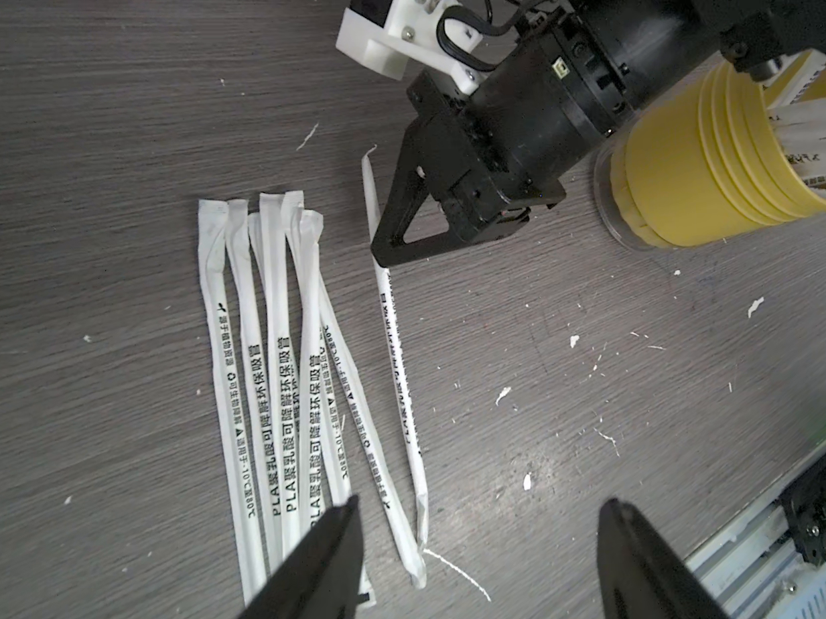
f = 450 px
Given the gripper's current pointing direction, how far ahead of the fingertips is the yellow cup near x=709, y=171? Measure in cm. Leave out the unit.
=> 22.6
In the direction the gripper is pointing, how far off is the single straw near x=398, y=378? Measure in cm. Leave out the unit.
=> 17.1
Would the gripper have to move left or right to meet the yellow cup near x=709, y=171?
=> right
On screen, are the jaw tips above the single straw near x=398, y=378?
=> no
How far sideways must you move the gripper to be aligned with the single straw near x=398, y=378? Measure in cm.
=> 4.8 left
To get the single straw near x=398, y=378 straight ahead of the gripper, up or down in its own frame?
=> down
